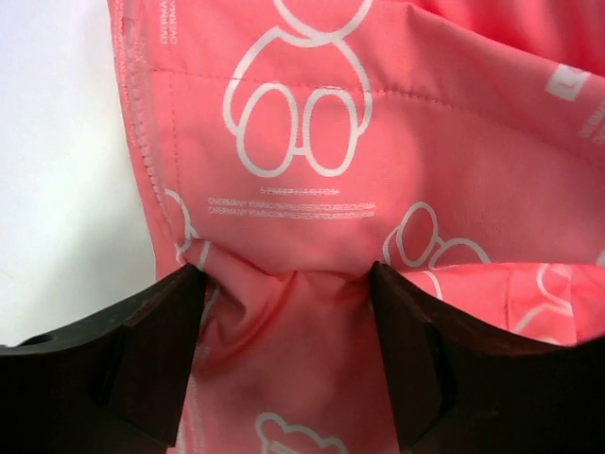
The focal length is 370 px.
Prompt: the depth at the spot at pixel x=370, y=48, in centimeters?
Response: roughly 12.8 cm

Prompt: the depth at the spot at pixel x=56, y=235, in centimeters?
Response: roughly 16.0 cm

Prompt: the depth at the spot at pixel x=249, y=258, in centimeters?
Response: roughly 13.1 cm

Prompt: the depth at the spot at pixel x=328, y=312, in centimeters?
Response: roughly 14.2 cm

